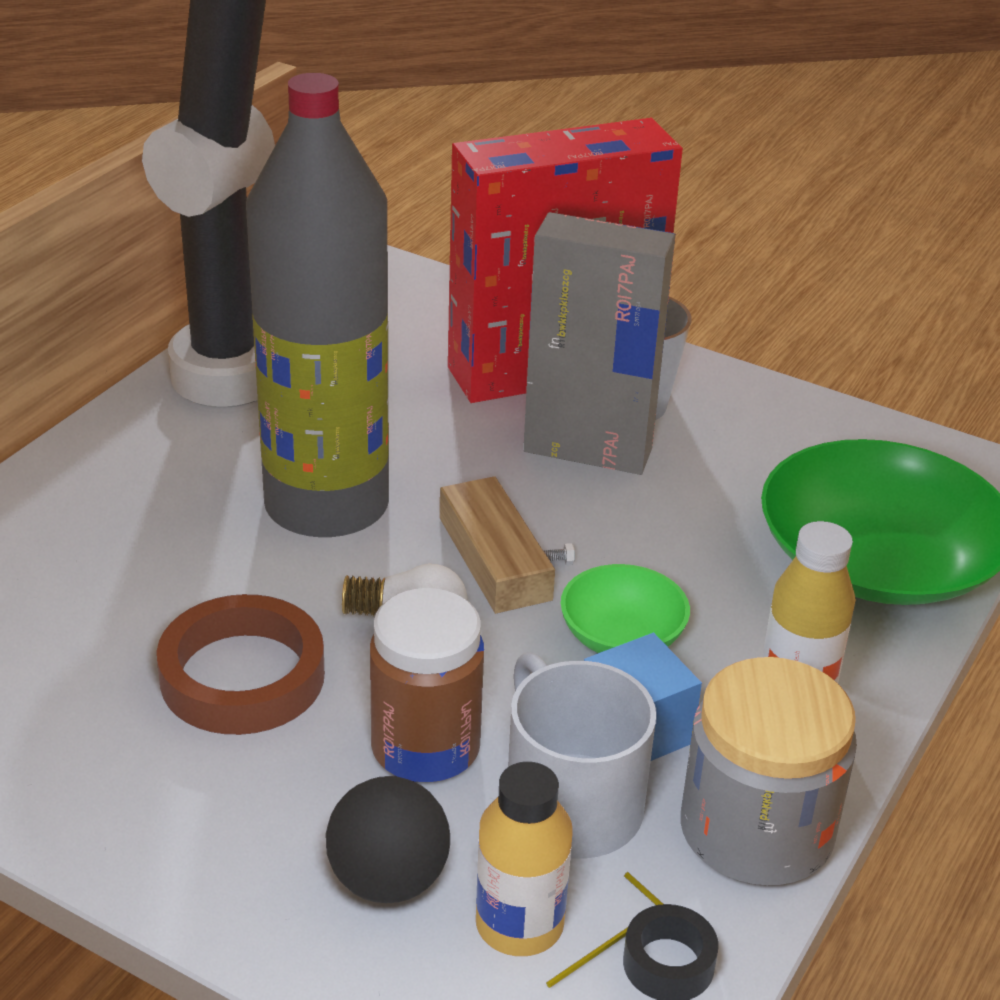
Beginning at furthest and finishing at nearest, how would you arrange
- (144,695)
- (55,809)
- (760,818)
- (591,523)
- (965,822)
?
(965,822) > (591,523) > (144,695) > (55,809) > (760,818)

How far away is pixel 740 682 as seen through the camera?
0.921 meters

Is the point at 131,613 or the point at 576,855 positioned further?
the point at 131,613

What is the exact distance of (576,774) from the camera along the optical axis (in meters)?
0.907

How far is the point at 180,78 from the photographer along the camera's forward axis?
3.342 meters

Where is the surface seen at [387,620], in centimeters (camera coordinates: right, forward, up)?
(-6.3, 94.7, -6.7)

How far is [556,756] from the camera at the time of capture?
0.904m

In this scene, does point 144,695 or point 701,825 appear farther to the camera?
point 144,695

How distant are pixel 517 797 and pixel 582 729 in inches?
6.24

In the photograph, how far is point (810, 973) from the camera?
1.744 m

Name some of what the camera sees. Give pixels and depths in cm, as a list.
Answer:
- box (596, 341): 118.2 cm
- jar (768, 770): 88.2 cm

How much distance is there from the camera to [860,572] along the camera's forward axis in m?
1.151

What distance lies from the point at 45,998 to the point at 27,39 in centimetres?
215.1

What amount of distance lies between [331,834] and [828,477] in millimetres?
491

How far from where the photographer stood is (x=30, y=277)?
125.7 cm

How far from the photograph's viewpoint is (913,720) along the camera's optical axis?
1044mm

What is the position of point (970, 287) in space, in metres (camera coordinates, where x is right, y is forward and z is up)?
(0.799, 2.889, 0.361)

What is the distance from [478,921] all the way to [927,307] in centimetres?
213.2
